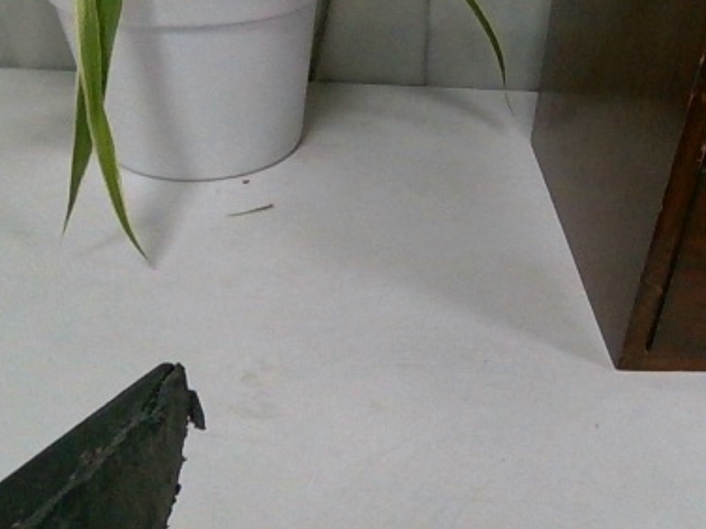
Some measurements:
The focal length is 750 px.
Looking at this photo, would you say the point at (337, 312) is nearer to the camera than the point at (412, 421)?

no

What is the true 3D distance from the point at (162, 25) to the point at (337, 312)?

approximately 18.0 centimeters

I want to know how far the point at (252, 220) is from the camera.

approximately 45.2 centimeters

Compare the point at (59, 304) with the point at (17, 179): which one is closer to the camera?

the point at (59, 304)

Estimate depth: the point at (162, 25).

approximately 40.8 centimeters

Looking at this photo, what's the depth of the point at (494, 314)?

approximately 38.2 centimeters

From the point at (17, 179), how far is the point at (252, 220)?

approximately 15.6 centimeters

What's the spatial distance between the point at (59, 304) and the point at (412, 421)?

approximately 18.8 centimeters

